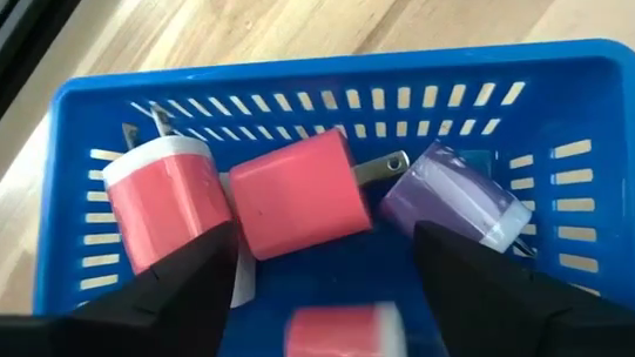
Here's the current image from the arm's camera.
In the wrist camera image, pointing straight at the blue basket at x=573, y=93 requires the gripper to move up.
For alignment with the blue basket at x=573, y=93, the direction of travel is right.
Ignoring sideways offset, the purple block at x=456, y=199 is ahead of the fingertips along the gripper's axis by 0.2 in.
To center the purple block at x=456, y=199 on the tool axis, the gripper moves 1.5 in right and 0.3 in up.
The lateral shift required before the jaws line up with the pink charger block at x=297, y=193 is 0.4 in left.
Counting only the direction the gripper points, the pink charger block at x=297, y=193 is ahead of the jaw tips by 0.4 in.
